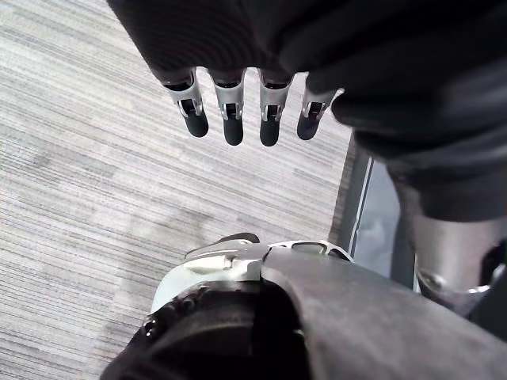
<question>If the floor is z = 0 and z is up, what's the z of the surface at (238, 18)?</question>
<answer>21.3in.</answer>
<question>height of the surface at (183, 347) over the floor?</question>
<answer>19.2in.</answer>
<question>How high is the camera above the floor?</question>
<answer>23.4in.</answer>
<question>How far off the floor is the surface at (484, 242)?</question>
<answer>21.1in.</answer>
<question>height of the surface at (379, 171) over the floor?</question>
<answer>5.3in.</answer>
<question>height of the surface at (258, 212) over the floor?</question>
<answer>0.0in.</answer>
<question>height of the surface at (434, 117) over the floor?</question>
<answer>21.8in.</answer>
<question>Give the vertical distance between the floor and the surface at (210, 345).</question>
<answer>19.1in.</answer>
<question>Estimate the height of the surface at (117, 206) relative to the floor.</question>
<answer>0.0in.</answer>
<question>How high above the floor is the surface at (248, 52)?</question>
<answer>20.8in.</answer>
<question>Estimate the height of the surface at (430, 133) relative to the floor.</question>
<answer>21.7in.</answer>
